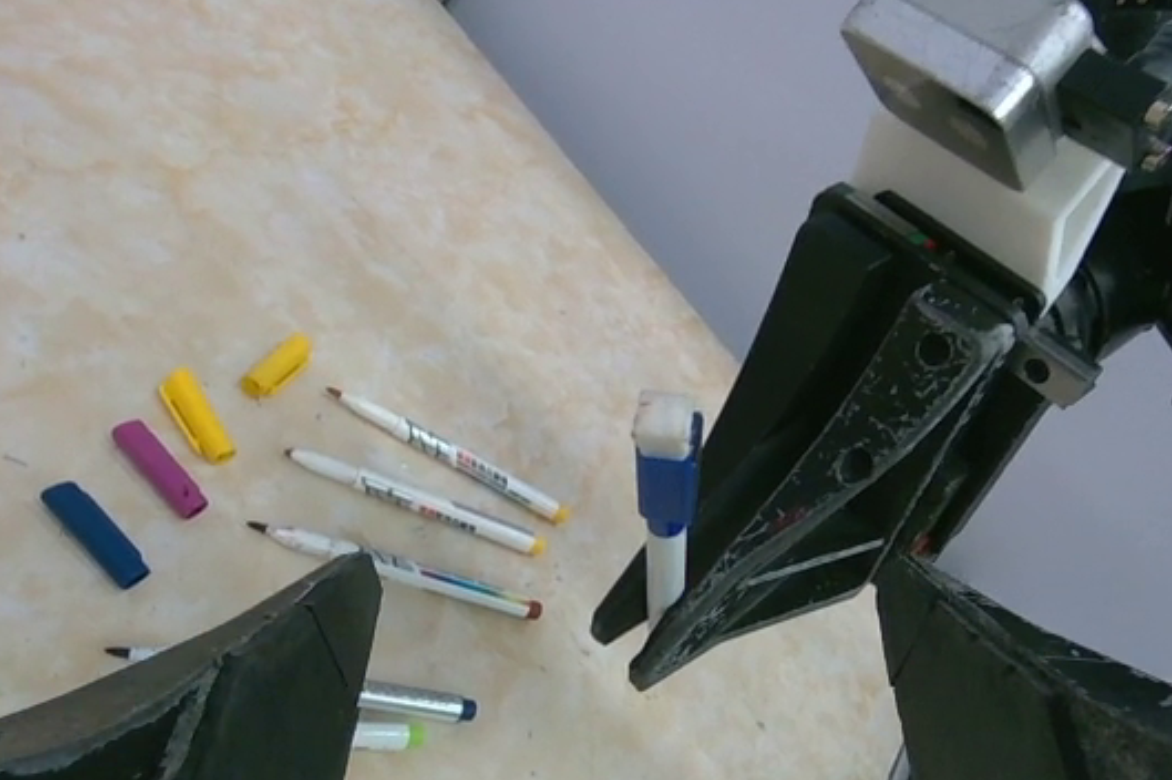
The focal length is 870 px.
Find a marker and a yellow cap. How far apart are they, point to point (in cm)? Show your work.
Marker: pixel (433, 508), depth ≈ 40.0 cm
Yellow cap: pixel (182, 393), depth ≈ 34.5 cm
Difference across the image ≈ 10.1 cm
Depth difference = 40.0 − 34.5 = 5.5 cm
Straight-line distance = √(difference across the image² + depth difference²) = √(10.1² + 5.5²) = 11.5 cm
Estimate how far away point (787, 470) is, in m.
0.220
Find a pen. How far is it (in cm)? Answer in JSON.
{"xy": [399, 570], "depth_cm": 36.7}
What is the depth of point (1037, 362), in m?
0.194
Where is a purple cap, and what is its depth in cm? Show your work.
Location: (134, 437)
Opposite edges: (122, 424), (198, 513)
Apparent size = √((198 − 122)² + (513 − 424)²) = 117 px
Physical size ≈ 4.4 cm
Depth = focal length × physical size ÷ apparent size = 870 × 4.4 ÷ 117 = 32.7 cm
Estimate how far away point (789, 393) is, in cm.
21.5
